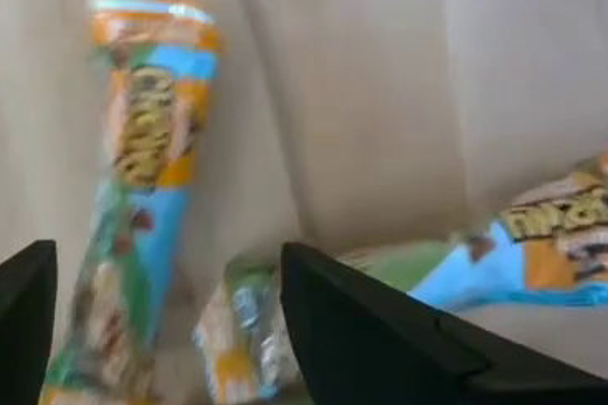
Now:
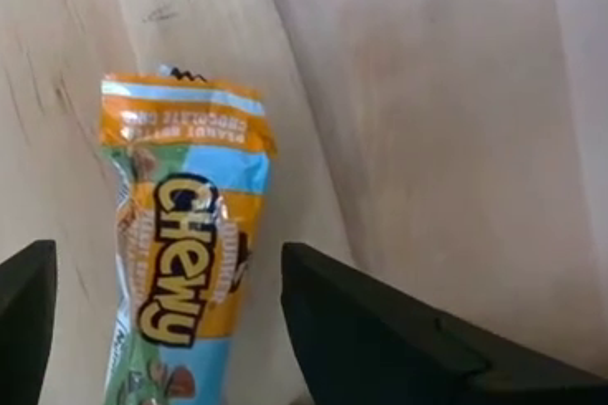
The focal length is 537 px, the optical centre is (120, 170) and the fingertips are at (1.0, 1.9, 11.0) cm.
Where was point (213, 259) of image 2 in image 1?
[171, 127]
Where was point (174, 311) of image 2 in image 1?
[141, 164]
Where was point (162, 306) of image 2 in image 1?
[132, 160]
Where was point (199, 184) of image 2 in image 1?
[162, 71]
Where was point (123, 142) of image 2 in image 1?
[107, 43]
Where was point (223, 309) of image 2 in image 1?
[178, 167]
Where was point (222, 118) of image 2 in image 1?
[181, 26]
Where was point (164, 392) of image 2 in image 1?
[130, 226]
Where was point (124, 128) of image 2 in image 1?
[108, 33]
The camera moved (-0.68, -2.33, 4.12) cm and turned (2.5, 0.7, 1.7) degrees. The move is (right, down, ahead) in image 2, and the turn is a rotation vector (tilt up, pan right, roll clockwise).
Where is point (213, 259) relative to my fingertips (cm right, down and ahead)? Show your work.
Match in image 1: (171, 127)
Lens distortion: small
With the camera's turn undone = (171, 127) rotated by (-2.5, -0.7, -1.7) degrees = (163, 149)
Shift in y = 149 - 259 = -110 px
Pixels from centre = 149 - 170 = -21 px
Depth = (focal length × move down - pixels from centre × move ahead) / shift = (537 × (-2.33) - (-21) × 4.12) / (-110) = (-1251.21 - (-86.52)) / (-110) = -1164.69 / (-110) = 10.6 cm
Right of the camera = (x - centre x) × depth / focal length = (213 - 120) × 10.6 / 537 = 1.8 cm
Down from the camera = (y - centre y) × depth / focal length = (259 - 170) × 10.6 / 537 = 1.8 cm
From the fingertips = (right, down, depth) - fingertips = (1.8, 1.8, 10.6) - (1.0, 1.9, 11.0) = (0.8, -0.1, -0.4) cm
Is that point where the fingertips would close? yes
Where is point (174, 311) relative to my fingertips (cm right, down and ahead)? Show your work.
Match in image 1: (141, 164)
Lens distortion: small
With the camera's turn undone = (141, 164) rotated by (-2.5, -0.7, -1.7) degrees = (135, 187)
Shift in y = 187 - 311 = -124 px
Pixels from centre = 187 - 170 = 17 px
Depth = (focal length × move down - pixels from centre × move ahead) / shift = (537 × (-2.33) - 17 × 4.12) / (-124) = (-1251.21 - 70.04) / (-124) = -1321.25 / (-124) = 10.7 cm
Right of the camera = (x - centre x) × depth / focal length = (174 - 120) × 10.7 / 537 = 1.1 cm
Down from the camera = (y - centre y) × depth / focal length = (311 - 170) × 10.7 / 537 = 2.8 cm
From the fingertips = (right, down, depth) - fingertips = (1.1, 2.8, 10.7) - (1.0, 1.9, 11.0) = (0.1, 0.9, -0.3) cm
Is that point where the fingertips would close? yes
